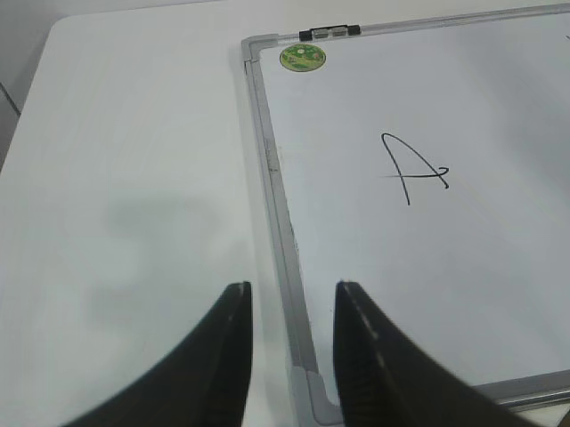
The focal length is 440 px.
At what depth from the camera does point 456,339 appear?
309 millimetres

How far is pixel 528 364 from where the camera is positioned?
298 millimetres

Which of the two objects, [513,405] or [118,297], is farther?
[118,297]

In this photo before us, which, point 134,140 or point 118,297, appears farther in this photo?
point 134,140

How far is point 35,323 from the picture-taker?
32.8 cm

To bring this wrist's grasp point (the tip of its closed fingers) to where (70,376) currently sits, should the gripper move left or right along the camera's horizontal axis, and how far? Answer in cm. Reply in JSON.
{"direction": "left", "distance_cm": 15.0}

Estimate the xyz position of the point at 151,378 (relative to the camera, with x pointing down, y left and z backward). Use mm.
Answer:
(30, 22, -74)

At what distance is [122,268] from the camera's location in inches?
13.97

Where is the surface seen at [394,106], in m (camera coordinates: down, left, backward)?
(-0.098, -0.115, -0.464)

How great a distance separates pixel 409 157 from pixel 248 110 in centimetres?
17.5

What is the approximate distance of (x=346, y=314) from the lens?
99 millimetres

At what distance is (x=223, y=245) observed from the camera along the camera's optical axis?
36.6 centimetres

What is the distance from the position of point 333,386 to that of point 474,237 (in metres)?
0.17

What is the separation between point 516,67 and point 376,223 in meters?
0.28

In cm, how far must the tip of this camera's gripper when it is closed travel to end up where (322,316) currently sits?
21.0

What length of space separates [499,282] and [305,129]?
0.738ft

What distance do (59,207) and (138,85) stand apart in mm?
175

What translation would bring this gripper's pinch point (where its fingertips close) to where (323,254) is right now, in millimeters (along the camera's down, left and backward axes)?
(10, -29, -235)

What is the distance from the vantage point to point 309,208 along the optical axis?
1.259 ft

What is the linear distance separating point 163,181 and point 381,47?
1.010 ft

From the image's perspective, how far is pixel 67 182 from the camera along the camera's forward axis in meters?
0.41

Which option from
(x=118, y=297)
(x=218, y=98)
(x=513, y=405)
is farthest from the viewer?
(x=218, y=98)

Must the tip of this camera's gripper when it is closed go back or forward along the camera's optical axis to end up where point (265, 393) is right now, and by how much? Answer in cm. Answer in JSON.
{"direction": "forward", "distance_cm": 17.3}

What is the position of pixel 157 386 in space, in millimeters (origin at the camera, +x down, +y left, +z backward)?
(30, 21, -71)

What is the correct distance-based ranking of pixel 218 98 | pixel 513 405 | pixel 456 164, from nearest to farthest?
pixel 513 405
pixel 456 164
pixel 218 98

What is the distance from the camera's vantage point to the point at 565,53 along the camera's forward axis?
514 millimetres

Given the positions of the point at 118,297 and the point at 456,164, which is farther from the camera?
the point at 456,164
